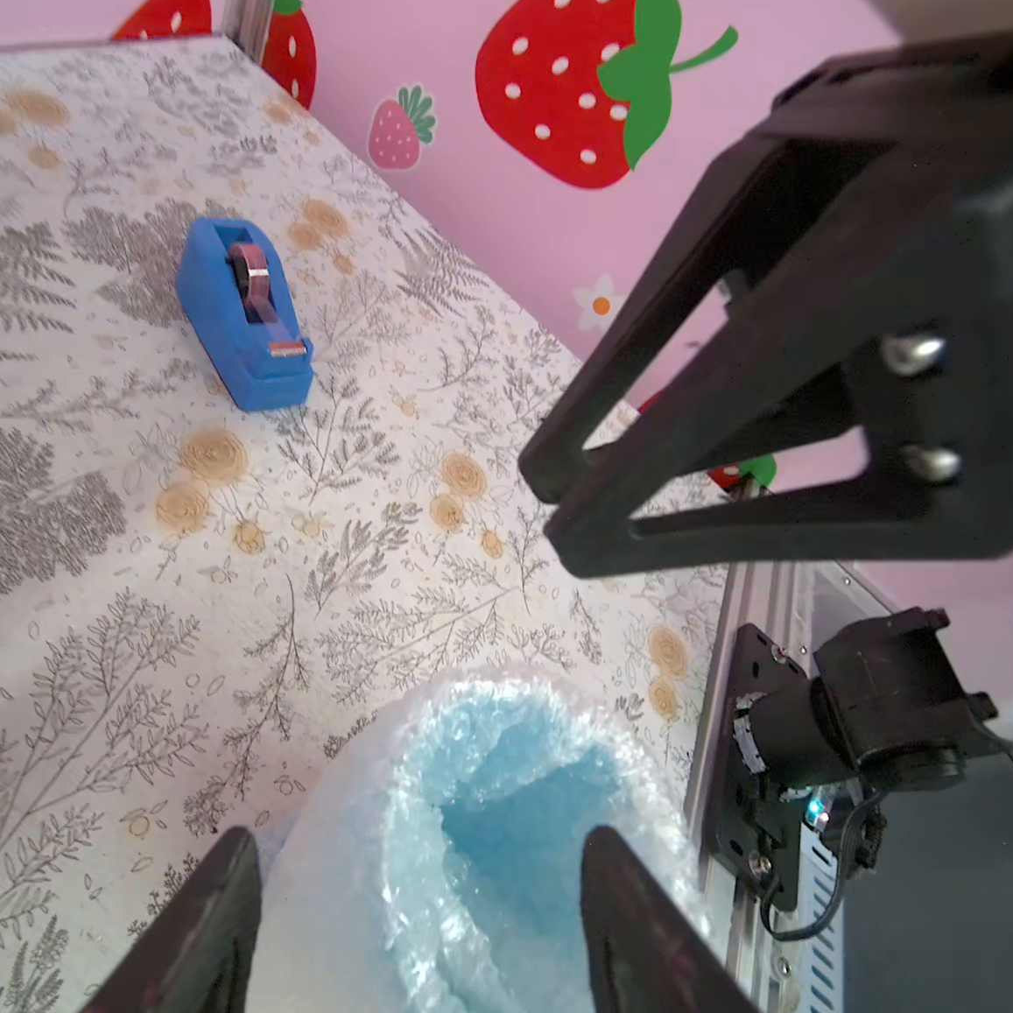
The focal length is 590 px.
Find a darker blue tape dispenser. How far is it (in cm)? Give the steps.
Pixel: (235, 291)
Endpoints: (196, 331), (288, 297)
Span in the image = √((288 − 196)² + (331 − 297)²) = 98 px
Physical span ≈ 6.1 cm
Depth = focal length × physical span ÷ span in the image = 590 × 6.1 ÷ 98 = 36.7 cm
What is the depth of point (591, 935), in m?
0.087
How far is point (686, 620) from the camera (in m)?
0.464
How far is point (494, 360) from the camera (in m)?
0.518
